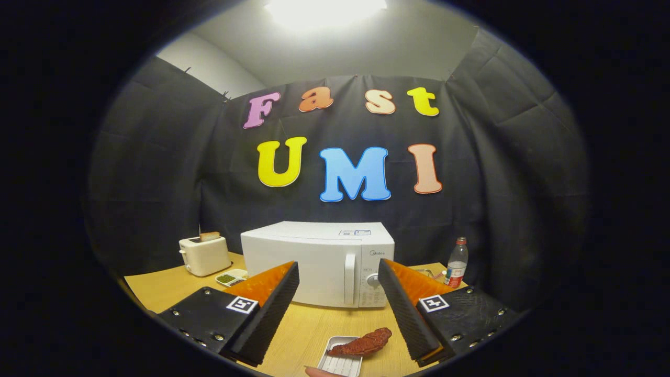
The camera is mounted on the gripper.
How far is the tall white door handle at pixel (349, 278) from me, looking through this camera? Use inches. Format: JSON Answer: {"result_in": 12.6}
Depth reading at pixel (355, 196)? Use inches. Format: JSON Answer: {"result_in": 30.7}
Can you tell me which is farther away, the cream toaster at pixel (204, 255) or the boxy white microwave oven at pixel (317, 263)? Format: JSON Answer: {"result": "cream toaster"}
